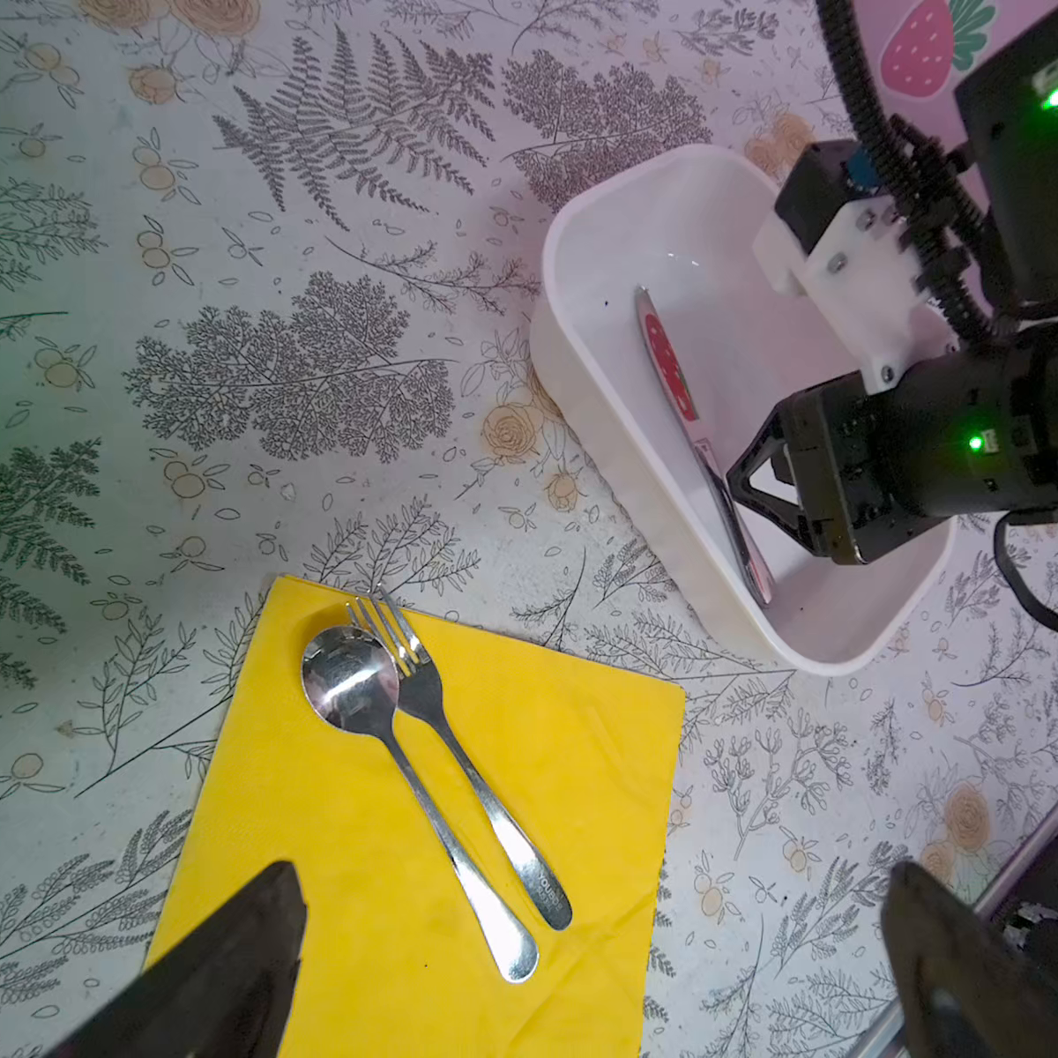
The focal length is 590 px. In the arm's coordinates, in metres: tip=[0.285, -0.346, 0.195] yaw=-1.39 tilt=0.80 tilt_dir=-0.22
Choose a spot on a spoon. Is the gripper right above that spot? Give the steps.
Spoon: at (346, 682)
Going straight down, the gripper lands at: (434, 786)
Error right in the picture ~ -0.039 m
Error up in the picture ~ 0.041 m
Picture right, in the arm's axes = (cos(yaw), sin(yaw)) = (cos(-1.39), sin(-1.39)) = (0.180, -0.984)
Picture up, in the arm's axes = (-sin(yaw), cos(yaw)) = (0.984, 0.180)
Move = error right * picture right + error up * picture up = -0.039 * (0.180, -0.984) + 0.041 * (0.984, 0.180) = (0.033, 0.046) m
New position = tip + move = (0.285, -0.346) + (0.033, 0.046) = (0.318, -0.300) m
Length of the move = sqrt(0.033**2 + 0.046**2) = 0.057 m
Lined up (within 0.02 m)? 0.057 >= 0.02, so no
